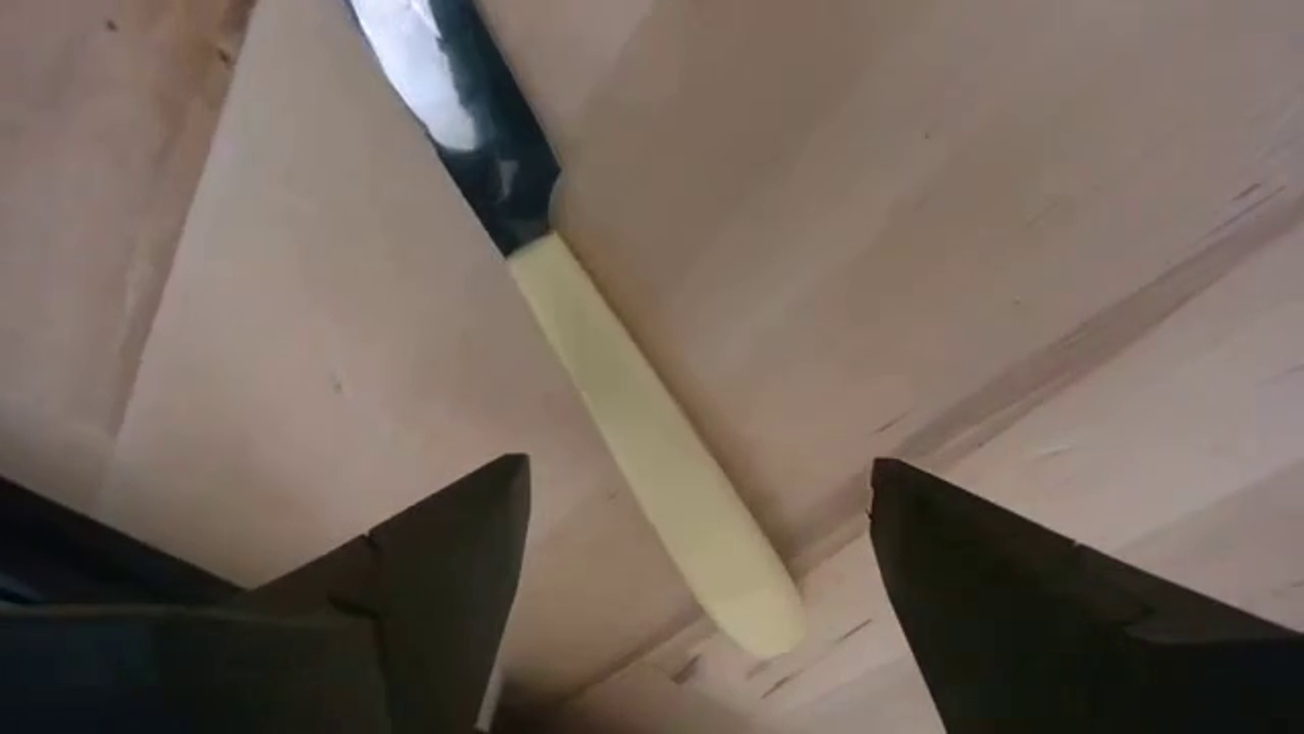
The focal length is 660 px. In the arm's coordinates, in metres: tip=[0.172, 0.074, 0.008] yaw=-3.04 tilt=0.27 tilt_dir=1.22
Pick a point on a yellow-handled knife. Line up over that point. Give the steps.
Yellow-handled knife: pixel (642, 449)
Spot straight below the gripper: (715, 403)
Offset right in the image: about -0.014 m
Offset up in the image: about -0.008 m
Image right, in the arm's axes = (cos(yaw), sin(yaw)) = (cos(-3.04), sin(-3.04)) = (-0.995, -0.101)
Image up, in the arm's axes = (-sin(yaw), cos(yaw)) = (0.101, -0.995)
Move = offset right * image right + offset up * image up = -0.014 * (-0.995, -0.101) + (-0.008) * (0.101, -0.995) = (0.013, 0.009) m
New position = tip + move = (0.172, 0.074) + (0.013, 0.009) = (0.185, 0.083) m
Distance to move = sqrt(0.013^2 + 0.009^2) = 0.016 m
Lined up before the move (within 0.02 m)? 0.016 < 0.02, so yes
